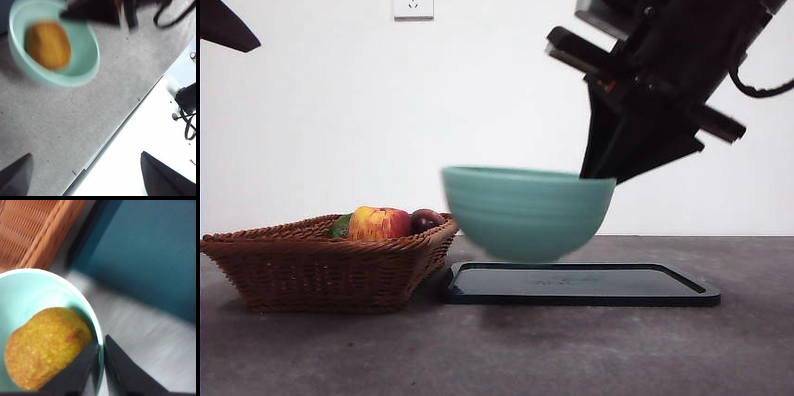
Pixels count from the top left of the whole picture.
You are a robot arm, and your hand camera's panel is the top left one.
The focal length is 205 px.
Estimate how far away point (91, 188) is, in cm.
32.2
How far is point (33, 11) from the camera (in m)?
0.30
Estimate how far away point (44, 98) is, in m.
0.34
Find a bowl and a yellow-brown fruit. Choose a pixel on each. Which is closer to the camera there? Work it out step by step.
Bowl: at (88, 63), depth ~ 33.2 cm
Yellow-brown fruit: at (48, 45), depth ~ 29.8 cm
Comparison: 29.8 < 33.2
Closer: yellow-brown fruit
